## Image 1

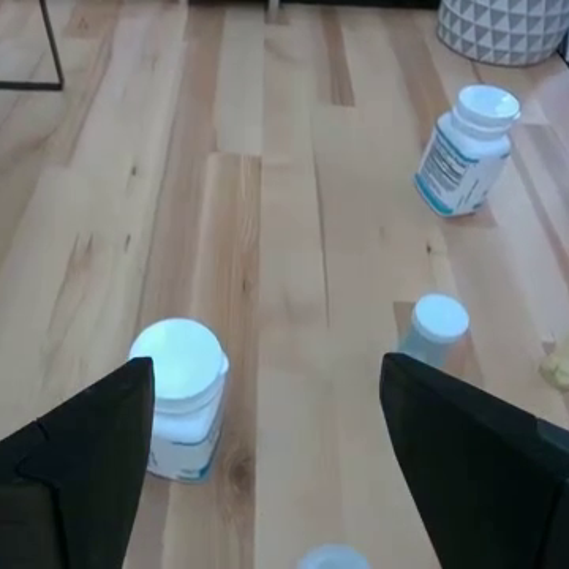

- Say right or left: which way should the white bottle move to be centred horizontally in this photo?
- Right.
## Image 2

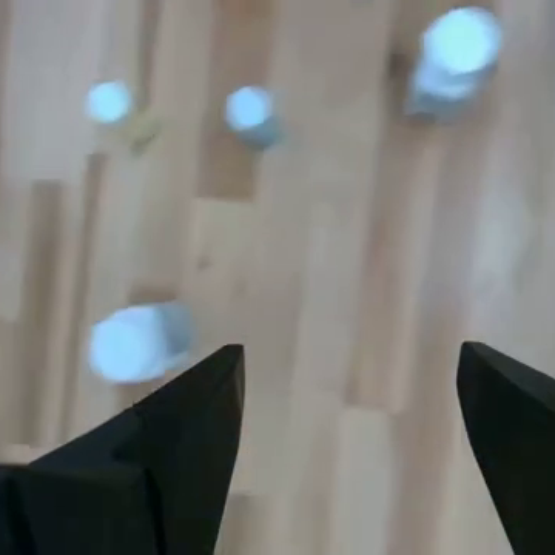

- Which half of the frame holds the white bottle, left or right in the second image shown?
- Right.
